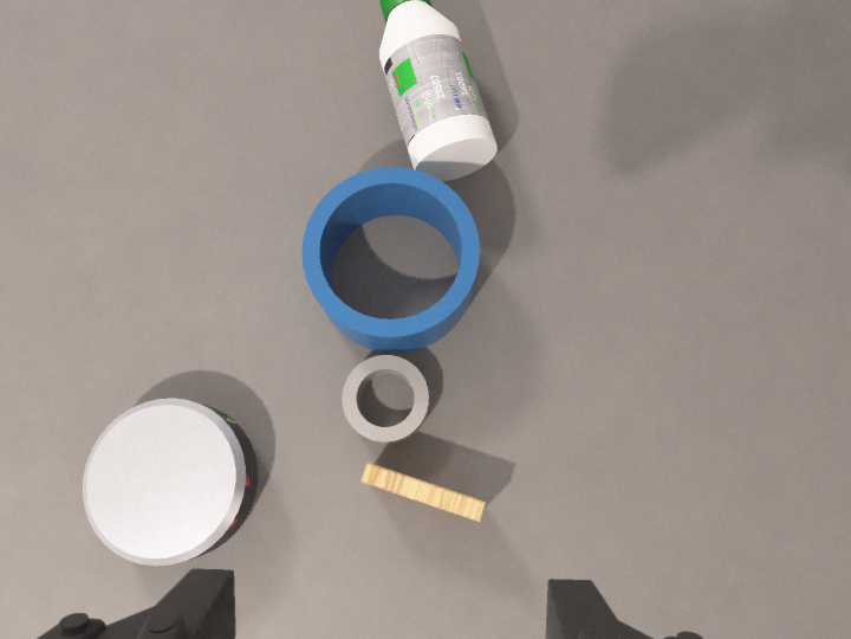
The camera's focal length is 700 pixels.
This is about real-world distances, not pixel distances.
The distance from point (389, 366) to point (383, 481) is 2.6 in.
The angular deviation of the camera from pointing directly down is 13 degrees.
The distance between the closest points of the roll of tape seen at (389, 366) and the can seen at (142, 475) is 2.2 in.
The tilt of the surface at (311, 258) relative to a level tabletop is 0 degrees.
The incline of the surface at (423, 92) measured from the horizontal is 22 degrees.
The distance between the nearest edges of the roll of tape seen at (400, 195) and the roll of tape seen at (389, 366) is 0.2 in.
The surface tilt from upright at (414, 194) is 0 degrees.
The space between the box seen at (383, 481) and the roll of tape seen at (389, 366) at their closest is 0.5 in.
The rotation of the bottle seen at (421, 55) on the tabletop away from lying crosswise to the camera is 74 degrees.
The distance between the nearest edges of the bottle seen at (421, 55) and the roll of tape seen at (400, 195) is 0.3 in.
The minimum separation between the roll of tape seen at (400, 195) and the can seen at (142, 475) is 3.1 in.
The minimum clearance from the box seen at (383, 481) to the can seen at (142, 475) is 2.4 in.
